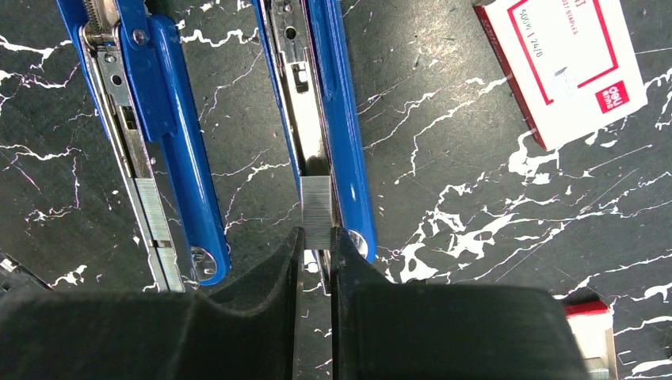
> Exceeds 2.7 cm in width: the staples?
no
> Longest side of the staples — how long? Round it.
3 cm, roughly.
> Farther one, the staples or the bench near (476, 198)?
I think the bench.
